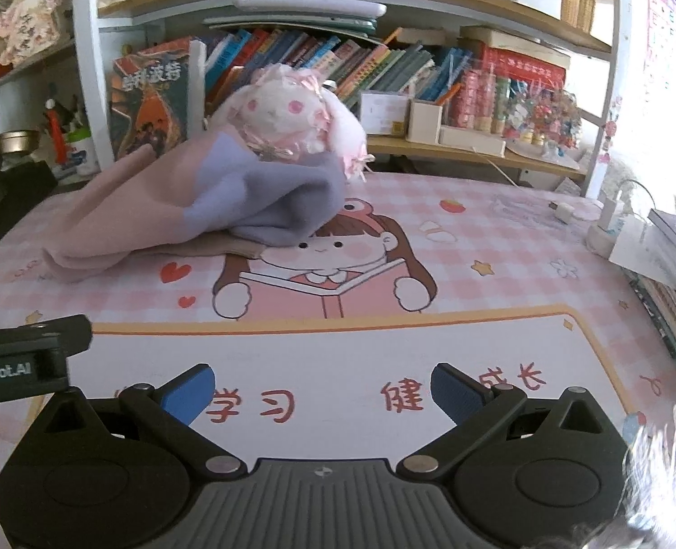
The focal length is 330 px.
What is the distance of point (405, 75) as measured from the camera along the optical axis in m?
0.504

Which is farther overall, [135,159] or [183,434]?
[135,159]

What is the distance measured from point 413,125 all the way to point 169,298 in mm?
461

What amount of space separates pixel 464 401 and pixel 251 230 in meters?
0.287

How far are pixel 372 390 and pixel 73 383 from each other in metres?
0.237

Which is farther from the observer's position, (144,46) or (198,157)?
(144,46)

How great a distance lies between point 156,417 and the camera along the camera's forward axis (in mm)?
67

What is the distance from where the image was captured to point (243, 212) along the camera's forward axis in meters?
0.326

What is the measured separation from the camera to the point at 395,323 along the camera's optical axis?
27.2cm

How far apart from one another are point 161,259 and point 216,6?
0.465 m

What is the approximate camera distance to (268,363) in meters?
0.236

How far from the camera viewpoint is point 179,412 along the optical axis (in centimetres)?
9.1

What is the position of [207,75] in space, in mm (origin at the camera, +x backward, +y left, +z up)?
(-476, 220, 347)

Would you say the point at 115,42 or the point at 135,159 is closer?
the point at 135,159

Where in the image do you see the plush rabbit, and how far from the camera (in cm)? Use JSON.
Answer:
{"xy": [287, 112], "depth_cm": 39.9}

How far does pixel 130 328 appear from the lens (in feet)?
0.820

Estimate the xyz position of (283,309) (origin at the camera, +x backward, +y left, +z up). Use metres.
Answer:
(-0.279, 0.045, -0.029)

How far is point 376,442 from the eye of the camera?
0.628 ft
